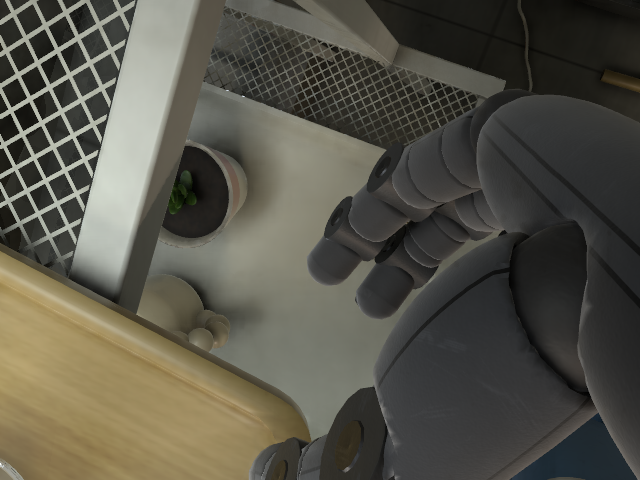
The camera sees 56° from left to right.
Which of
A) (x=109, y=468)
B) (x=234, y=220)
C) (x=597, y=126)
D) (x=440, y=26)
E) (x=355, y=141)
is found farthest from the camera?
(x=440, y=26)

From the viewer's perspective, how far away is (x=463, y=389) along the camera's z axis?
87mm

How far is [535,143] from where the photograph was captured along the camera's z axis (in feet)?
0.338

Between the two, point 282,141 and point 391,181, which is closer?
point 391,181

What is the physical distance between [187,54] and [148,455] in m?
0.132

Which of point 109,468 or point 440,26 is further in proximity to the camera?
point 440,26

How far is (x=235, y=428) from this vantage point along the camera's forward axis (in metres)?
0.194

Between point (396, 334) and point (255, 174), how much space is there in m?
0.555

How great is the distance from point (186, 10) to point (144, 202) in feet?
0.200

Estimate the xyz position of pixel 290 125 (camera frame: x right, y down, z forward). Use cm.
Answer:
(-3.0, -11.6, 61.4)

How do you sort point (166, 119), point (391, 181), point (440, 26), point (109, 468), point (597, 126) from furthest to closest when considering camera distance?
point (440, 26) > point (109, 468) > point (166, 119) > point (391, 181) > point (597, 126)

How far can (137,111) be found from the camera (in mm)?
189

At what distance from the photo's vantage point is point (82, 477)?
21.2 cm

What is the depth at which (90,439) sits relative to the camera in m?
0.208

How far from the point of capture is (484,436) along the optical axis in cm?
8.8

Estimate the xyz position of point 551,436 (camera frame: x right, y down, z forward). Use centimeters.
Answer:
(3.4, 2.9, 8.8)

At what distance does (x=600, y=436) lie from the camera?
3.448 feet

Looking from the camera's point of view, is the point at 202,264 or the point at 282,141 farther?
the point at 202,264

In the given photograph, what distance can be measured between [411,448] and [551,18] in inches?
49.80

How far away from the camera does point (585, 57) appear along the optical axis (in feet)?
3.884

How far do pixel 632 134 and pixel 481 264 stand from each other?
31mm

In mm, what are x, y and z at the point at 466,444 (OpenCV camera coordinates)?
(22, 30, 90)

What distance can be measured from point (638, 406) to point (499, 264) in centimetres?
2.8
